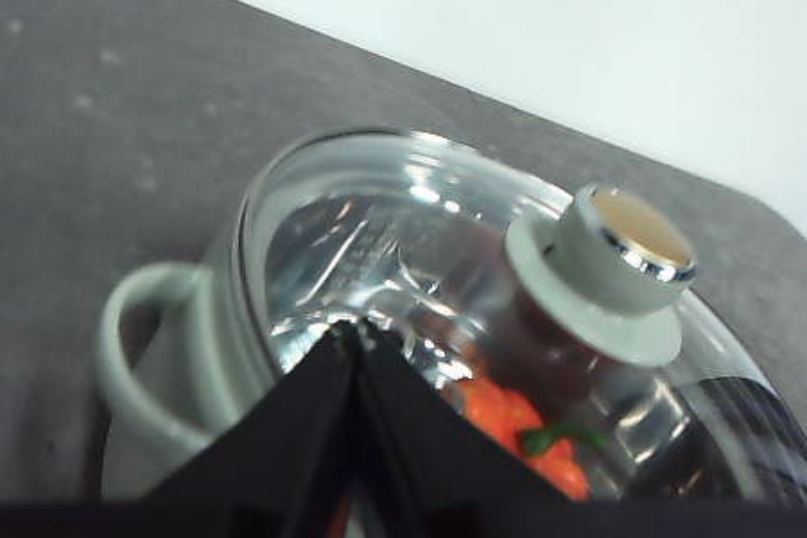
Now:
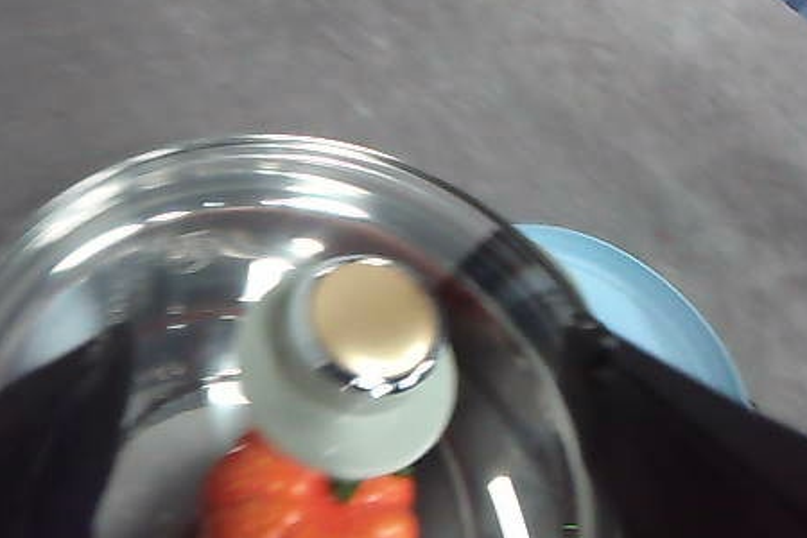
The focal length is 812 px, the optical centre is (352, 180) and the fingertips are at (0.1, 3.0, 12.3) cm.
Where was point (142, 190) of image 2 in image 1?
[416, 156]
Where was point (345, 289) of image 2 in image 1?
[618, 204]
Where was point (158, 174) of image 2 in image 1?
[429, 152]
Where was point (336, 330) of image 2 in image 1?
[612, 219]
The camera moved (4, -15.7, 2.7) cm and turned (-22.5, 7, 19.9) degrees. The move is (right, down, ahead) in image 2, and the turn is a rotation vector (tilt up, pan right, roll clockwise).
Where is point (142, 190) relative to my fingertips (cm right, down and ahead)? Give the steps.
Same point in image 1: (416, 156)
Lens distortion: small
Corrected for the turn = (416, 156) rotated by (22.5, -7, -19.9) degrees = (246, -183)
Shift in y = -183 - 190 = -373 px
Pixels from centre = -183 - 180 = -363 px
Depth = (focal length × move down - pixels from centre × move ahead) / shift = (812 × (-15.7) - (-363) × 2.7) / (-373) = (-12748.4 - (-980.1)) / (-373) = -11768.3 / (-373) = 31.6 cm
Right of the camera = (x - centre x) × depth / focal length = (142 - 352) × 31.6 / 812 = -8.2 cm
Down from the camera = (y - centre y) × depth / focal length = (190 - 180) × 31.6 / 812 = 0.4 cm
From the fingertips = (right, down, depth) - fingertips = (-8.2, 0.4, 31.6) - (0.1, 3.0, 12.3) = (-8.3, -2.6, 19.3) cm
Between the fingers? no
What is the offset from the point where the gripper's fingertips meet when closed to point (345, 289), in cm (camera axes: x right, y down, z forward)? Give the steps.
Same point in image 1: (618, 204)
Lens distortion: small
Corrected for the turn = (618, 204) rotated by (22.5, -7, -19.9) degrees = (465, -201)
Shift in y = -201 - 289 = -490 px
Pixels from centre = -201 - 180 = -381 px
Depth = (focal length × move down - pixels from centre × move ahead) / shift = (812 × (-15.7) - (-381) × 2.7) / (-490) = (-12748.4 - (-1028.7)) / (-490) = -11719.7 / (-490) = 23.9 cm
Right of the camera = (x - centre x) × depth / focal length = (345 - 352) × 23.9 / 812 = -0.2 cm
Down from the camera = (y - centre y) × depth / focal length = (289 - 180) × 23.9 / 812 = 3.2 cm
From the fingertips = (right, down, depth) - fingertips = (-0.2, 3.2, 23.9) - (0.1, 3.0, 12.3) = (-0.3, 0.2, 11.6) cm
Between the fingers? no
